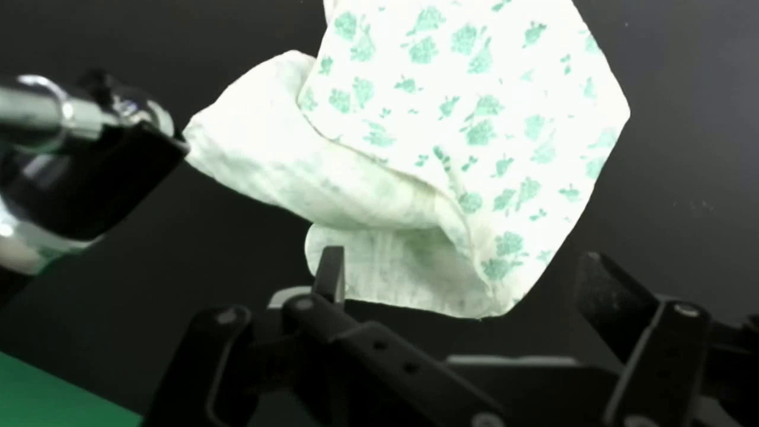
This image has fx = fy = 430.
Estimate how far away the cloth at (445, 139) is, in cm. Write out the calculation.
Actual size ≈ 16.4 cm
Edge pixels: (325, 33), (561, 242)
Size in the image = √((561 − 325)² + (242 − 33)²) = 315 px
Depth = focal length × actual size ÷ size in the image = 430 × 16.4 ÷ 315 = 22.4 cm
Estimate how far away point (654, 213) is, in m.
0.247
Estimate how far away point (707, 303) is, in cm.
26.1
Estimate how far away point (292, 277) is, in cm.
29.2
